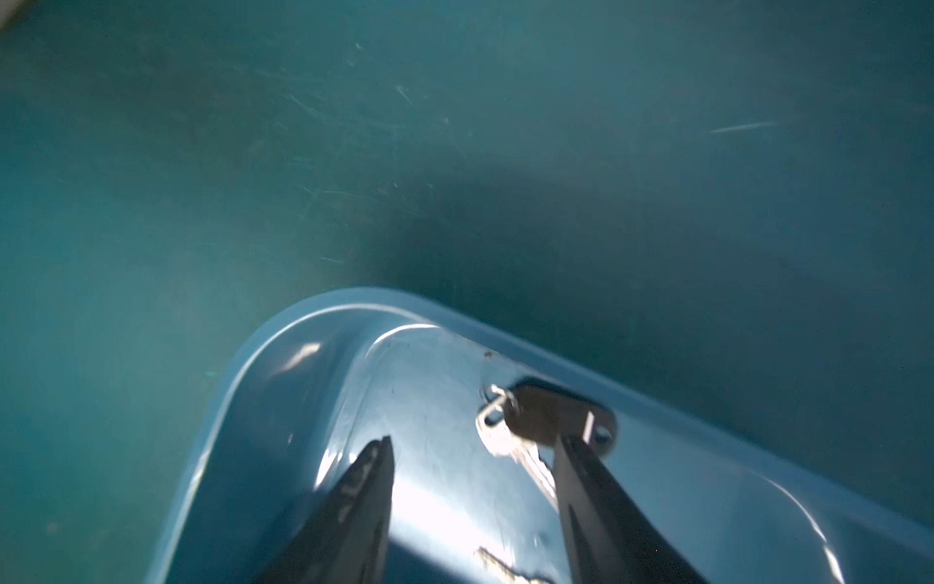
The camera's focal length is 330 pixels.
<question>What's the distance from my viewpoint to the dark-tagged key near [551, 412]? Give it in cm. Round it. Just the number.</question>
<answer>15</answer>
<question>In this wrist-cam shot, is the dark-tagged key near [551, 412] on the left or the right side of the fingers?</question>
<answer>right</answer>
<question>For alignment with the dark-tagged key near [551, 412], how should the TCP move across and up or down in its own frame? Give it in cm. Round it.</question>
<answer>right 3, then down 3</answer>
